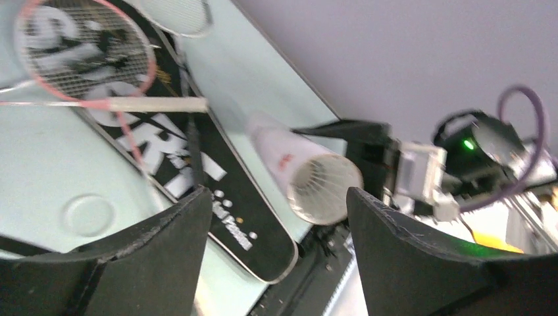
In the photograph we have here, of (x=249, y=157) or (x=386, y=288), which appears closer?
(x=386, y=288)

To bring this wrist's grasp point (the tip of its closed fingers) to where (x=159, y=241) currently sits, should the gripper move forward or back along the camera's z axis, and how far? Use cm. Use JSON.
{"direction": "back", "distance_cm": 6.3}

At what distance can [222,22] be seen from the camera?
74.9 centimetres

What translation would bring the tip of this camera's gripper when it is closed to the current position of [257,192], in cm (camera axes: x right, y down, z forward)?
(-4.5, 5.0, 42.0)

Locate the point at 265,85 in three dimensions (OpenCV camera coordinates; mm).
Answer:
(-40, -190, 734)

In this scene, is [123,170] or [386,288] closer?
[386,288]

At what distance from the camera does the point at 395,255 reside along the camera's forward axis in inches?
3.38

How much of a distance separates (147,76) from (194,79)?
0.340ft

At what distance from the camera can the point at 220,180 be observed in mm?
542

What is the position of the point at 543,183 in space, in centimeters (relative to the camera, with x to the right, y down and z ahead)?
(43.3, 4.0, 46.2)

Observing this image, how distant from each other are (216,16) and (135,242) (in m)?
0.791

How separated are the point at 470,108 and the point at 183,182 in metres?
0.674

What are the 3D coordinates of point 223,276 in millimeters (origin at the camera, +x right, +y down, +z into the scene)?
(-102, 207, 498)

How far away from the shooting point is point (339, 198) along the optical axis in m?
0.261

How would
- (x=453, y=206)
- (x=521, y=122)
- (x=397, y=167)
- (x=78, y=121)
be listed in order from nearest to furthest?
(x=453, y=206) → (x=397, y=167) → (x=78, y=121) → (x=521, y=122)

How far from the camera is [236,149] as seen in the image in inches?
24.06

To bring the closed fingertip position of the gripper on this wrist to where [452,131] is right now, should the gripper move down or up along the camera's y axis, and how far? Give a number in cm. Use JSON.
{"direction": "up", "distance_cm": 4.8}

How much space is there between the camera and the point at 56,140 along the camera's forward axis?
45.7cm

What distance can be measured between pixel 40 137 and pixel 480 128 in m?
0.609

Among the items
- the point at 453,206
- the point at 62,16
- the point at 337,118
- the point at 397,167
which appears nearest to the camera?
the point at 453,206

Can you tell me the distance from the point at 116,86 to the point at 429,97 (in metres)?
0.712

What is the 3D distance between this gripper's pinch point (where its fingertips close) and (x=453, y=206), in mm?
180

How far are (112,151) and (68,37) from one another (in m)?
0.238

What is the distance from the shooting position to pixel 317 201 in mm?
269

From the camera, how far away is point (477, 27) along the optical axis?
1.909ft

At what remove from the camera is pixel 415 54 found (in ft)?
2.217

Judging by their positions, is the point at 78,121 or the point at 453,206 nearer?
the point at 453,206
